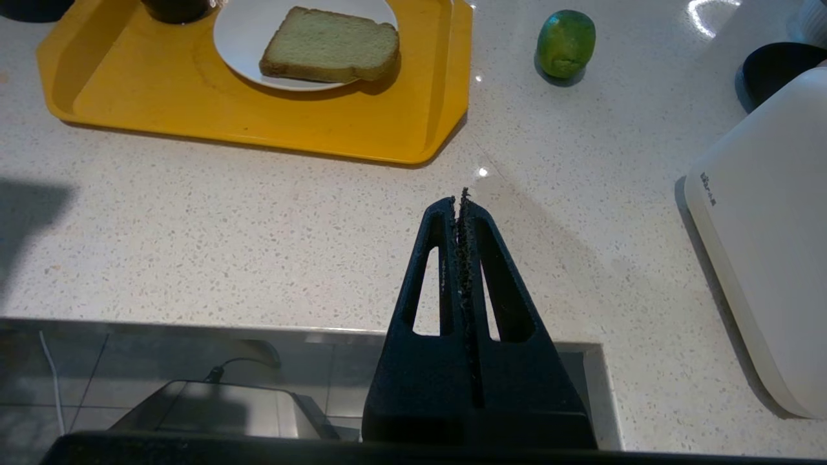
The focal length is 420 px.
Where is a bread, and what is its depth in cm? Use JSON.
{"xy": [331, 47], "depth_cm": 43.7}
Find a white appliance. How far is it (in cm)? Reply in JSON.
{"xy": [756, 181], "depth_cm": 32.3}
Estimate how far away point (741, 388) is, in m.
0.337
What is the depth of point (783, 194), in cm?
30.2
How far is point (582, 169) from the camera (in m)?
0.430
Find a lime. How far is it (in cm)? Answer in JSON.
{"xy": [566, 37], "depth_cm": 44.6}
